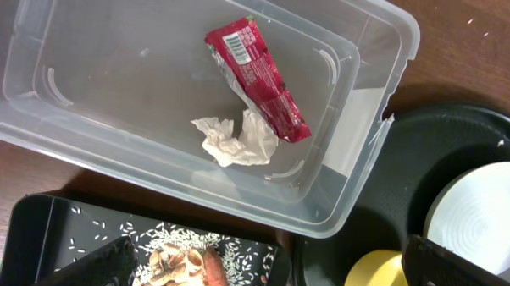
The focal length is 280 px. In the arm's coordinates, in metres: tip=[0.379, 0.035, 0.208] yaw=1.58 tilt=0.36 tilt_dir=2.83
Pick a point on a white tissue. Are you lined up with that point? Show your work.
White tissue: pixel (249, 151)
Spot straight below the gripper: (249, 165)
Error right in the picture ~ 0.000 m
Error up in the picture ~ 0.014 m
Picture right, in the arm's axes = (cos(yaw), sin(yaw)) = (cos(1.58), sin(1.58)) = (-0.009, 1.000)
Picture up, in the arm's axes = (-sin(yaw), cos(yaw)) = (-1.000, -0.009)
Move = error right * picture right + error up * picture up = 0.000 * (-0.009, 1.000) + 0.014 * (-1.000, -0.009) = (-0.014, 0.000) m
New position = tip + move = (0.379, 0.035) + (-0.014, 0.000) = (0.365, 0.035) m
Distance to move = sqrt((-0.014)**2 + 0.000**2) = 0.014 m
Lined up (within 0.02 m)? 0.014 < 0.02, so yes
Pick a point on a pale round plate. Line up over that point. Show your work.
Pale round plate: pixel (485, 216)
Spot straight below the gripper: (249, 165)
Error right in the picture ~ 0.306 m
Error up in the picture ~ -0.074 m
Picture right, in the arm's axes = (cos(yaw), sin(yaw)) = (cos(1.58), sin(1.58)) = (-0.009, 1.000)
Picture up, in the arm's axes = (-sin(yaw), cos(yaw)) = (-1.000, -0.009)
Move = error right * picture right + error up * picture up = 0.306 * (-0.009, 1.000) + (-0.074) * (-1.000, -0.009) = (0.071, 0.307) m
New position = tip + move = (0.379, 0.035) + (0.071, 0.307) = (0.450, 0.342) m
Distance to move = sqrt(0.071**2 + 0.307**2) = 0.315 m
Lined up before moving (within 0.02 m)? 0.315 >= 0.02, so no
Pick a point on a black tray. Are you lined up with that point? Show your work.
Black tray: pixel (449, 139)
Spot straight below the gripper: (249, 165)
Error right in the picture ~ 0.246 m
Error up in the picture ~ 0.026 m
Picture right, in the arm's axes = (cos(yaw), sin(yaw)) = (cos(1.58), sin(1.58)) = (-0.009, 1.000)
Picture up, in the arm's axes = (-sin(yaw), cos(yaw)) = (-1.000, -0.009)
Move = error right * picture right + error up * picture up = 0.246 * (-0.009, 1.000) + 0.026 * (-1.000, -0.009) = (-0.028, 0.246) m
New position = tip + move = (0.379, 0.035) + (-0.028, 0.246) = (0.351, 0.281) m
Distance to move = sqrt((-0.028)**2 + 0.246**2) = 0.248 m
Lined up (within 0.02 m)? 0.248 >= 0.02, so no
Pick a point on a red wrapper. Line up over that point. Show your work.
Red wrapper: pixel (235, 43)
Spot straight below the gripper: (249, 165)
Error right in the picture ~ -0.014 m
Error up in the picture ~ 0.119 m
Picture right, in the arm's axes = (cos(yaw), sin(yaw)) = (cos(1.58), sin(1.58)) = (-0.009, 1.000)
Picture up, in the arm's axes = (-sin(yaw), cos(yaw)) = (-1.000, -0.009)
Move = error right * picture right + error up * picture up = -0.014 * (-0.009, 1.000) + 0.119 * (-1.000, -0.009) = (-0.119, -0.015) m
New position = tip + move = (0.379, 0.035) + (-0.119, -0.015) = (0.260, 0.020) m
Distance to move = sqrt((-0.119)**2 + (-0.015)**2) = 0.120 m
Lined up before moving (within 0.02 m)? 0.120 >= 0.02, so no
